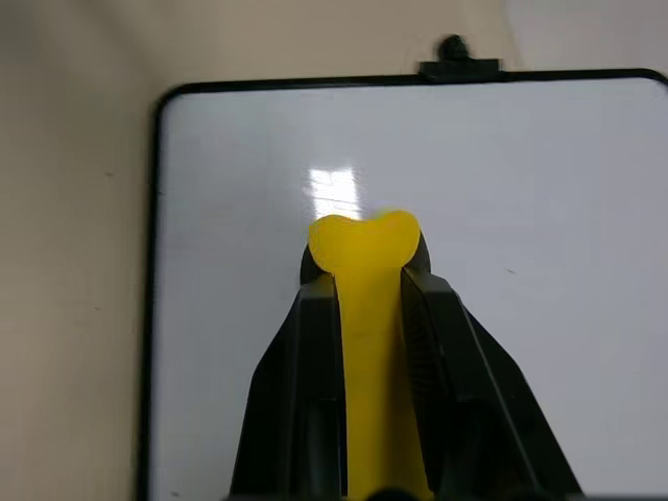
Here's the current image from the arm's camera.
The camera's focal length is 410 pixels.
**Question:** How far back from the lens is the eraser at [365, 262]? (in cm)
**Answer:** 10

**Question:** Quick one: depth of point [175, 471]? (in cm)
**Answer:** 10

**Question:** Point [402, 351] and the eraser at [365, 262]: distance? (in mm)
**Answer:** 22

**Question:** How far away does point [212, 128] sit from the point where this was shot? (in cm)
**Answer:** 13

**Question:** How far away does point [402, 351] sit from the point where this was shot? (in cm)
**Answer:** 9

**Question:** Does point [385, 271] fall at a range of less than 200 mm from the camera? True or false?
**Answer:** True

